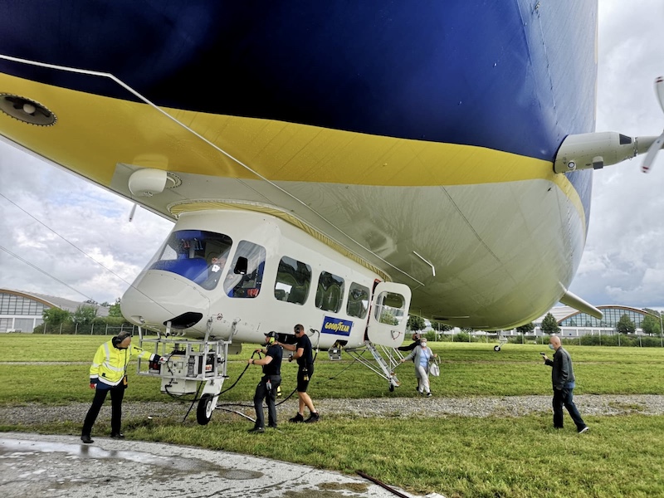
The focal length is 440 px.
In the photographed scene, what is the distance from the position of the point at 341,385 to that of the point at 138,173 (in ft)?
28.6

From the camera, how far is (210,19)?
403 cm

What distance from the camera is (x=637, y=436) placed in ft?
22.0

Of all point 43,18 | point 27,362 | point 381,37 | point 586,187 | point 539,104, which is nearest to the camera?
point 43,18

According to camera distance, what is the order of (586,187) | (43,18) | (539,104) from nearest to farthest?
(43,18) → (539,104) → (586,187)

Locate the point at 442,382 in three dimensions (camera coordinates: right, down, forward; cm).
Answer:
(346, 416, 1380)

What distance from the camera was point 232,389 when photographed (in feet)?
37.0

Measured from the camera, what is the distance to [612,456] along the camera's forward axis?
5.54m

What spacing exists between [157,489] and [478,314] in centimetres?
1278

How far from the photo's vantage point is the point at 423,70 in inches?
195

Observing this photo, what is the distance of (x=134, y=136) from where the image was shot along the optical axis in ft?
16.7

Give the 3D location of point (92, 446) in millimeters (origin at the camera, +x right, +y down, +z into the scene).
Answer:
(-3024, 2490, 5574)

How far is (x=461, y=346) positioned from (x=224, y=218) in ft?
142

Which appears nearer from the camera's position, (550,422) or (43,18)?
(43,18)

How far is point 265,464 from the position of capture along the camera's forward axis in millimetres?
4879

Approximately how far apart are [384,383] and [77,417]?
27.0ft

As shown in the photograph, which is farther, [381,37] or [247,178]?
[247,178]

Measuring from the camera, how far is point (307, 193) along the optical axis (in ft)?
20.5

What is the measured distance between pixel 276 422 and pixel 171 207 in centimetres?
380

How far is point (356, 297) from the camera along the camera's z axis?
28.7 feet

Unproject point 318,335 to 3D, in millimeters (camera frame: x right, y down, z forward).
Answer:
(-236, 1492, 7590)

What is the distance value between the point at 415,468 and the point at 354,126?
3855 mm
